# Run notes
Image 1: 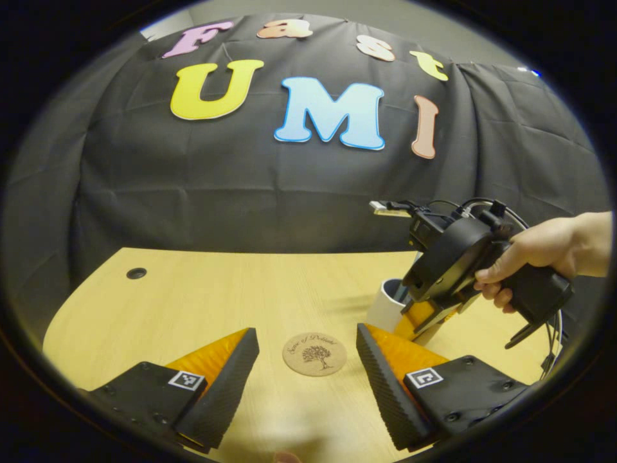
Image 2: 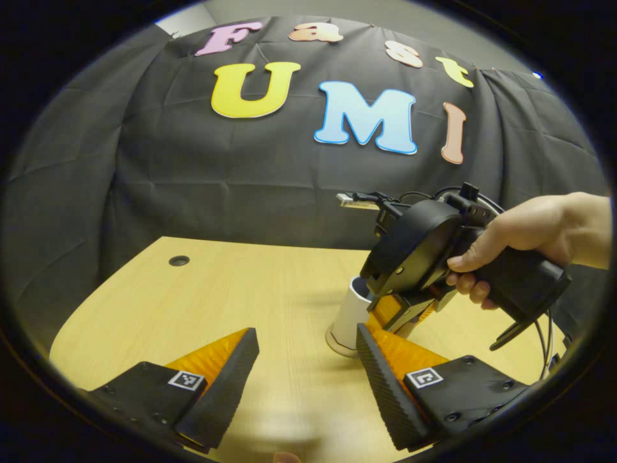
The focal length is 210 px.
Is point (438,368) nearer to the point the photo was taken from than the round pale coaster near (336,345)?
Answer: Yes.
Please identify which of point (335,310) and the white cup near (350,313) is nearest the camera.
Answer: white cup near (350,313)
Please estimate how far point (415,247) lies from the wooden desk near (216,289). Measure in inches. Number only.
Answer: 17.1
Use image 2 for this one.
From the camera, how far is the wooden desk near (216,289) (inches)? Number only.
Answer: 16.7
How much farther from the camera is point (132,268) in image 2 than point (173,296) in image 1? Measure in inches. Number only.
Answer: 2.4
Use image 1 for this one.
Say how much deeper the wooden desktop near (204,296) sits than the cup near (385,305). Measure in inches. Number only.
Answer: 3.7
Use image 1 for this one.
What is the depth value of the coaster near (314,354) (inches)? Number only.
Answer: 10.9
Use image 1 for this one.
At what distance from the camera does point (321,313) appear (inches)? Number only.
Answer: 15.4
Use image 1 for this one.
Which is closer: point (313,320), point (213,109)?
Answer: point (313,320)
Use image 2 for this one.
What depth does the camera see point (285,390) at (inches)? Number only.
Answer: 8.1
